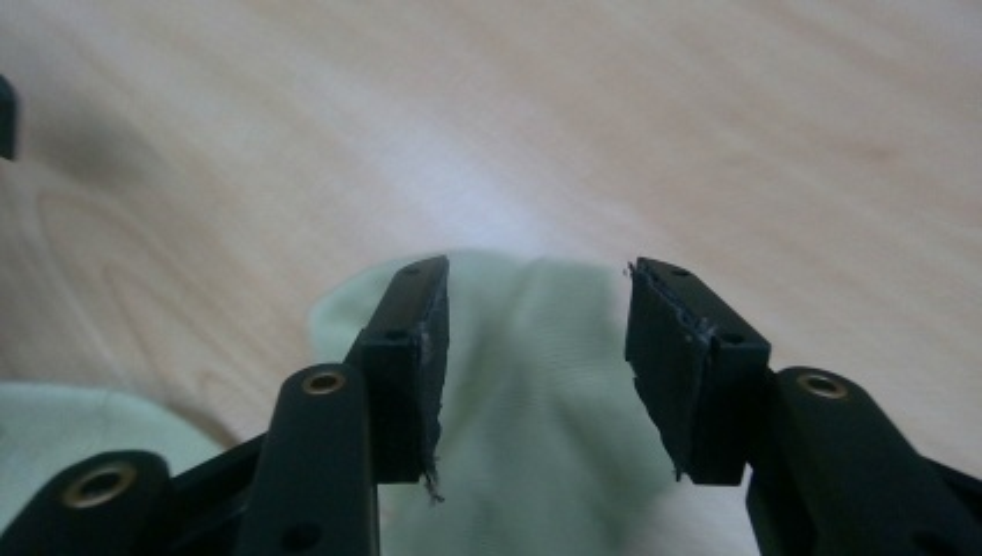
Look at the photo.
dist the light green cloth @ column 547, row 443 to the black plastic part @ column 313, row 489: 8.5 centimetres
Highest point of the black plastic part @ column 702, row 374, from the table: 6.3 centimetres
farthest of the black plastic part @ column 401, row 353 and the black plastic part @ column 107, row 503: The black plastic part @ column 401, row 353
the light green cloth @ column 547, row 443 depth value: 13.6 centimetres
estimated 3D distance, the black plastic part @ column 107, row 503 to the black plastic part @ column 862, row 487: 9.3 centimetres
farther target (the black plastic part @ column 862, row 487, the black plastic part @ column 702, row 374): The black plastic part @ column 702, row 374
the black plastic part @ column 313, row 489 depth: 6.2 centimetres
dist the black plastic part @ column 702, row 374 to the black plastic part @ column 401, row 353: 5.4 centimetres
